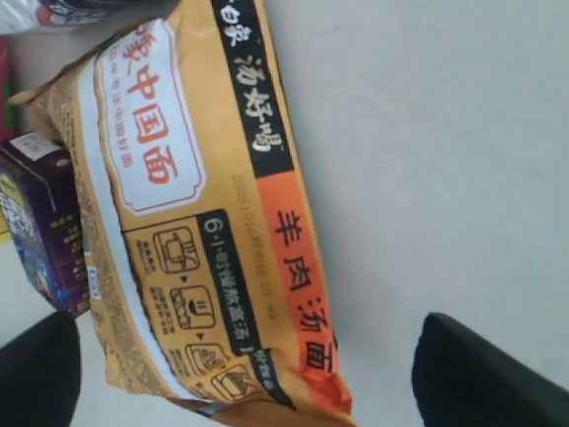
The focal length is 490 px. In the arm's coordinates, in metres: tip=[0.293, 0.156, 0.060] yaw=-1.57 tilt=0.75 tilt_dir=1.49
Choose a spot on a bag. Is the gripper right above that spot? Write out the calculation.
Bag: pixel (169, 116)
Going straight down, the gripper lands at: (380, 268)
Error right in the picture ≈ -0.062 m
Error up in the picture ≈ 0.049 m
Picture right, in the arm's axes = (cos(yaw), sin(yaw)) = (cos(-1.57), sin(-1.57)) = (0.001, -1.000)
Picture up, in the arm's axes = (-sin(yaw), cos(yaw)) = (1.000, 0.001)
Move = error right × picture right + error up × picture up = -0.062 × (0.001, -1.000) + 0.049 × (1.000, 0.001) = (0.049, 0.062) m
New position = tip + move = (0.293, 0.156) + (0.049, 0.062) = (0.342, 0.218) m
Length of the move = √(0.049² + 0.062²) = 0.079 m
Lined up (within 0.02 m)? 0.079 ≥ 0.02, so no
